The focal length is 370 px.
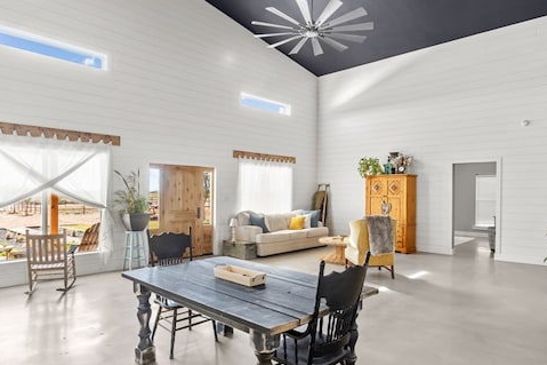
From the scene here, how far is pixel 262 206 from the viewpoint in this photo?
8460 millimetres

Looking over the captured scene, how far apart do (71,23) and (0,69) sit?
1193 mm

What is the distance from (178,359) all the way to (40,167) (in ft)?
12.9

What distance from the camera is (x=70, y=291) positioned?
513cm

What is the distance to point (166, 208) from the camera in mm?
7095

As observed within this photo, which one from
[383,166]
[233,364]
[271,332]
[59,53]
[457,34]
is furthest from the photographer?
[383,166]

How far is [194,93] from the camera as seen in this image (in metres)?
7.28

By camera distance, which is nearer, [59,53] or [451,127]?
[59,53]

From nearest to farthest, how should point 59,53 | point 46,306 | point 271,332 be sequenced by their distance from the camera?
point 271,332 < point 46,306 < point 59,53

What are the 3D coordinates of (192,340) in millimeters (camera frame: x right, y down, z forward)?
(-721, 1424, 3441)

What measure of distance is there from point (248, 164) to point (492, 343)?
5884 mm

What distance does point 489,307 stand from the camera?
413 centimetres

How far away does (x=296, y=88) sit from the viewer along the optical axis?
9.13 m

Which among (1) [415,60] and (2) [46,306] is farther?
(1) [415,60]

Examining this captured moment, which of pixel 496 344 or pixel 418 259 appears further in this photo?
pixel 418 259

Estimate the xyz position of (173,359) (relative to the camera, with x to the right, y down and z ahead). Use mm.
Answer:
(-793, 1415, 3061)

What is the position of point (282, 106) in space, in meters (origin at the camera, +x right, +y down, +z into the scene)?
(0.24, -1.83, 8.97)

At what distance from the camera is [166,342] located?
3.40 meters

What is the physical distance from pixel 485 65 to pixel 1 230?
8.43 metres

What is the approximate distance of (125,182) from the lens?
6.41 m

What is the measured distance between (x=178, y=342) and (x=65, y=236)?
271cm

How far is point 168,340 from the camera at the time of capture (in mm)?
3454

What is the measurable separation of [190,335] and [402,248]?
524 centimetres
